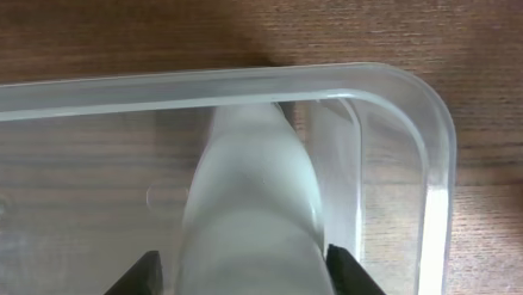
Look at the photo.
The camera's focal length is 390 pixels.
distance camera the container at pixel <22, 179>
I need it in centimeters.
=> 18.3 cm
How much do the fingers need to go left or right to get in line with the container at pixel <22, 179>, in centimeters?
=> 9.9 cm to the left
